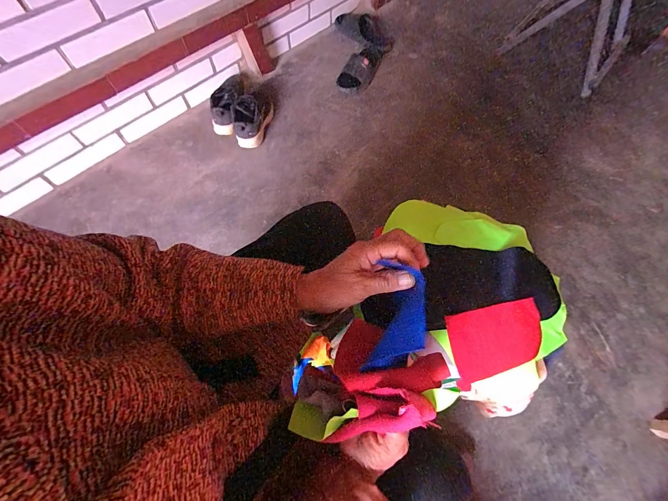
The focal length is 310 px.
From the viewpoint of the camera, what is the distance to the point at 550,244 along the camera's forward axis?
100.5cm

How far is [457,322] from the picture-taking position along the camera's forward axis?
1.397 feet

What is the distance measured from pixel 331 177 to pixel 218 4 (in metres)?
0.615

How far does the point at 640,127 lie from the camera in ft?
3.976

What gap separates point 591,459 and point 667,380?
0.340m

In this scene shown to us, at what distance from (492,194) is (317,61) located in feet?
2.831

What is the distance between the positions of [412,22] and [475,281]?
4.519 feet

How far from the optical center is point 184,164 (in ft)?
3.470

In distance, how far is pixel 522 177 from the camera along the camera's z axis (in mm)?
1101

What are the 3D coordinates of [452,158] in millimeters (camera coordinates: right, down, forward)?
(427, -330, 1109)

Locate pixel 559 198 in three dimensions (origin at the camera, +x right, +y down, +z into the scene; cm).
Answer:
(78.5, -18.0, 107.1)

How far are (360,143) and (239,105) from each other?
0.433m

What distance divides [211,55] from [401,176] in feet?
2.454

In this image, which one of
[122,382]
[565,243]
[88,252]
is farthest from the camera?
[565,243]

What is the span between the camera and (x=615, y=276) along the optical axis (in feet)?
3.190

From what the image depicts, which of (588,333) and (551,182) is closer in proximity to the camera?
(588,333)

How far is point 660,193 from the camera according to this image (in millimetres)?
1119

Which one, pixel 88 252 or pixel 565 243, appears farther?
pixel 565 243

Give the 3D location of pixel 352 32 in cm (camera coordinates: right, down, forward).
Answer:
(7.6, -90.4, 127.4)

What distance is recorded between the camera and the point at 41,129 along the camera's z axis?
803mm

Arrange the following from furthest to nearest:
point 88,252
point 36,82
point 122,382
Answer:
point 36,82 > point 88,252 > point 122,382

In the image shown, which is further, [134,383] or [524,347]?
[524,347]

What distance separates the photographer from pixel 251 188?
3.370ft
